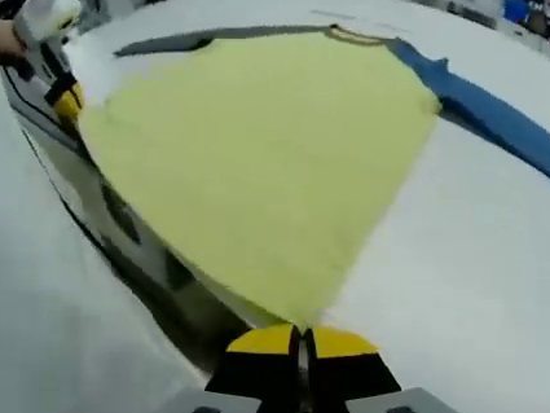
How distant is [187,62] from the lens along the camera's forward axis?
34.9cm

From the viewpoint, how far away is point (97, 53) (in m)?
0.577

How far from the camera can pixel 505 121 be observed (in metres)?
0.213

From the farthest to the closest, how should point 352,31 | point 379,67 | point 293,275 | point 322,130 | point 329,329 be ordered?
1. point 352,31
2. point 379,67
3. point 322,130
4. point 293,275
5. point 329,329

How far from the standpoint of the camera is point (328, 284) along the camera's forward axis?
0.131 metres

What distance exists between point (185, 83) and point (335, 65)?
0.182 m

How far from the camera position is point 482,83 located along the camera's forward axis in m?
0.277

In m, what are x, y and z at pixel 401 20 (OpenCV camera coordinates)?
(0.298, -0.463, 0.507)

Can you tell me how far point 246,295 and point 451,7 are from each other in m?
4.086

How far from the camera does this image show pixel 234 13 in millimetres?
597

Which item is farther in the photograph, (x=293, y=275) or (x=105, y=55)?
(x=105, y=55)

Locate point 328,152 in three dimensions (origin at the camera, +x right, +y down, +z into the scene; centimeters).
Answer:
(3.8, -3.9, 19.3)

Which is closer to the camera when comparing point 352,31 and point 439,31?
point 352,31

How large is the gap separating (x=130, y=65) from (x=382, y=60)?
0.426m

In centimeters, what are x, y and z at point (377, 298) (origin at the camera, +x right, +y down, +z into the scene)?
(4.9, 4.6, 12.3)

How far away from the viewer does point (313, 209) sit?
0.162 m

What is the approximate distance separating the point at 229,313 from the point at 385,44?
0.422 m

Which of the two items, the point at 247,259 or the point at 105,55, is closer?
the point at 247,259

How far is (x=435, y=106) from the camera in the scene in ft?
0.732

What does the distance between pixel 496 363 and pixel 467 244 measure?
0.075 metres

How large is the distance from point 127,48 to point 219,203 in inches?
23.31

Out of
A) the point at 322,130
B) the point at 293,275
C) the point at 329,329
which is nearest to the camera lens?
the point at 329,329

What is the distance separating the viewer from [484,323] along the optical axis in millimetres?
103
